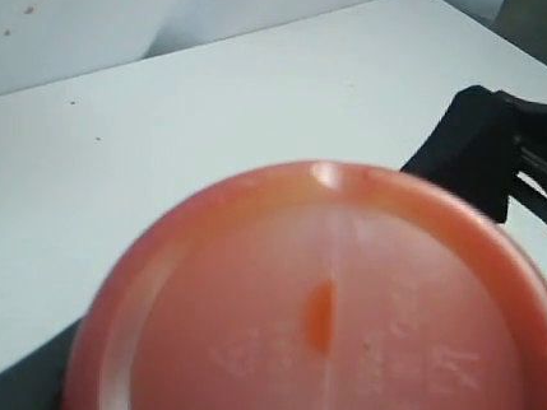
**Is distance camera to point (101, 229) smaller than 30 inches?
(A) No
(B) Yes**
B

**Depth reading at point (131, 387)?
(A) 1.6 inches
(B) 3.4 inches
(C) 7.0 inches
(D) 14.6 inches**
B

**What depth does the camera see point (250, 61) at?
(A) 26.7 inches
(B) 6.0 inches
(C) 12.6 inches
(D) 2.8 inches**
A

